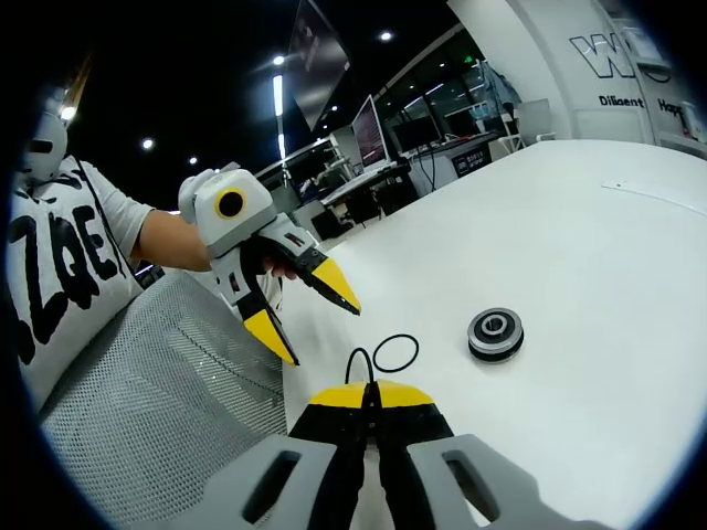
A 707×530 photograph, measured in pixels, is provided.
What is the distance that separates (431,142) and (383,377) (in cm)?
277.0

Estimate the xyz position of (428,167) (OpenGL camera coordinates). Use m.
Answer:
(0.594, 0.969, -1.954)

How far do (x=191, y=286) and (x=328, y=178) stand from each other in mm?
3661

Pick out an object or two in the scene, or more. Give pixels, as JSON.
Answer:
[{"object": "rubber ring", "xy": [356, 368]}, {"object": "table", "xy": [574, 221]}]

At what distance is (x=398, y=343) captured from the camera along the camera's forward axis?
207 millimetres

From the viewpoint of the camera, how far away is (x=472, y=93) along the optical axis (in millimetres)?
2394

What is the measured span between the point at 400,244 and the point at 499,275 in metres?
0.21

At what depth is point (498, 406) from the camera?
11.0 centimetres

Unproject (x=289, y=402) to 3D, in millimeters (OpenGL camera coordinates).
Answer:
(-73, -129, -196)

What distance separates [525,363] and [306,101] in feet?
3.47

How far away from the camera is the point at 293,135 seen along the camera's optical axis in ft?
12.71

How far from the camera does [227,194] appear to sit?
166 millimetres

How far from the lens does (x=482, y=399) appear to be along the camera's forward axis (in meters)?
0.12

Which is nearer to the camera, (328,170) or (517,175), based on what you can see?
(517,175)

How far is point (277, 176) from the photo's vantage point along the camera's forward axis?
4080 millimetres

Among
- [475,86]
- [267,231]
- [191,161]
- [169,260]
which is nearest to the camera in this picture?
[267,231]

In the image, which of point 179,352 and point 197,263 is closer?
point 179,352

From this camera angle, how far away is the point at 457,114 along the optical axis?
2.34 metres
